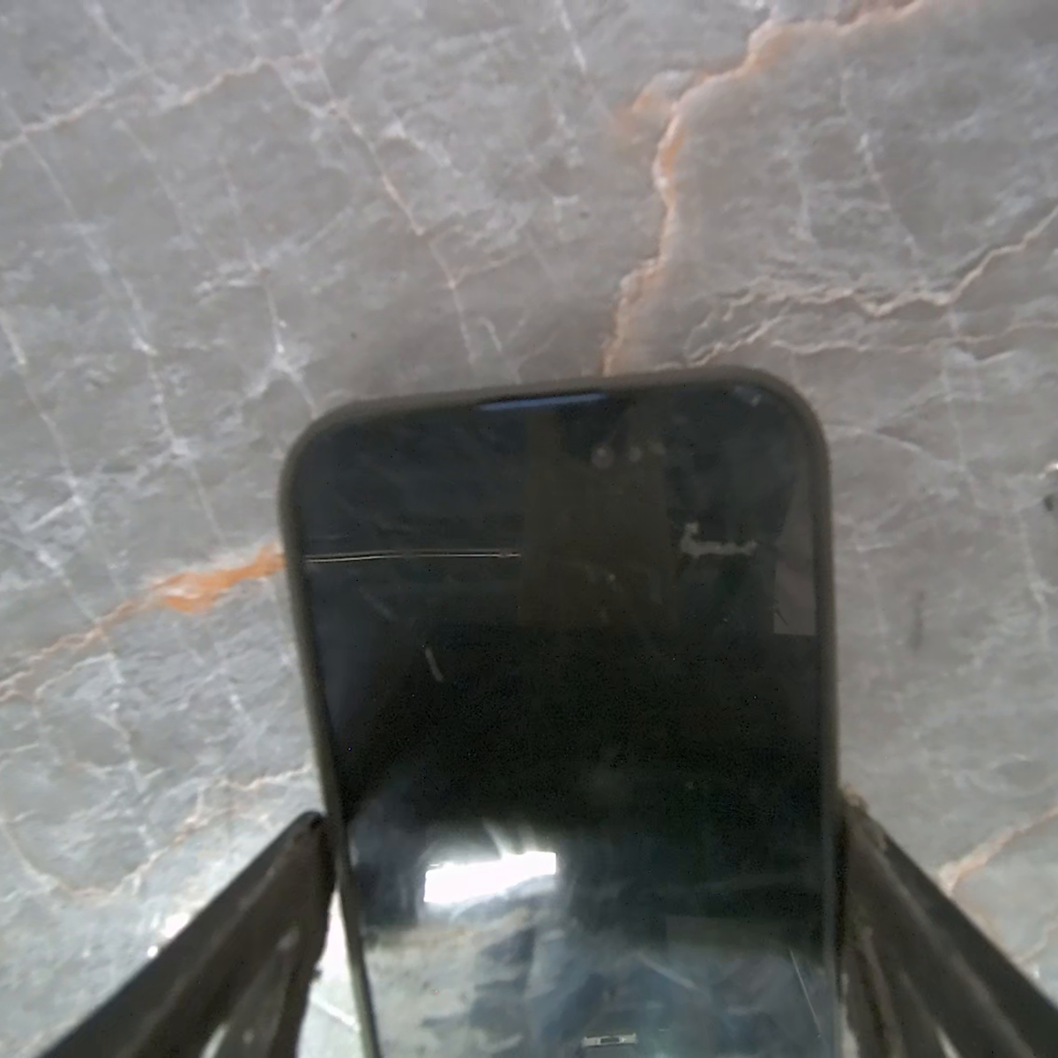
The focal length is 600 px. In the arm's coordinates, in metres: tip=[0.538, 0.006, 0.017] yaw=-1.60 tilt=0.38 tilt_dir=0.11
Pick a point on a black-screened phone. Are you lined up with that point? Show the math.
Black-screened phone: pixel (567, 596)
Spot straight below the gripper: (568, 849)
Offset right in the image ≈ 0.001 m
Offset up in the image ≈ 0.040 m
Image right, in the arm's axes = (cos(yaw), sin(yaw)) = (cos(-1.60), sin(-1.60)) = (-0.029, -1.000)
Image up, in the arm's axes = (-sin(yaw), cos(yaw)) = (1.000, -0.029)
Move = offset right × image right + offset up × image up = 0.001 × (-0.029, -1.000) + 0.040 × (1.000, -0.029) = (0.040, -0.002) m
Goal = tip + move = (0.538, 0.006) + (0.040, -0.002) = (0.578, 0.004) m
Length of the move = √(0.040² + (-0.002)²) = 0.040 m
Lined up (within 0.02 m)? 0.040 ≥ 0.02, so no
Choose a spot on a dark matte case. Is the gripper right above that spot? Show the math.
Dark matte case: pixel (299, 587)
Spot straight below the gripper: (568, 849)
Offset right in the image ≈ -0.038 m
Offset up in the image ≈ 0.041 m
Image right, in the arm's axes = (cos(yaw), sin(yaw)) = (cos(-1.60), sin(-1.60)) = (-0.029, -1.000)
Image up, in the arm's axes = (-sin(yaw), cos(yaw)) = (1.000, -0.029)
Move = offset right × image right + offset up × image up = -0.038 × (-0.029, -1.000) + 0.041 × (1.000, -0.029) = (0.042, 0.037) m
Goal = tip + move = (0.538, 0.006) + (0.042, 0.037) = (0.580, 0.043) m
Length of the move = √(0.042² + 0.037²) = 0.056 m
Lined up (within 0.02 m)? 0.056 ≥ 0.02, so no
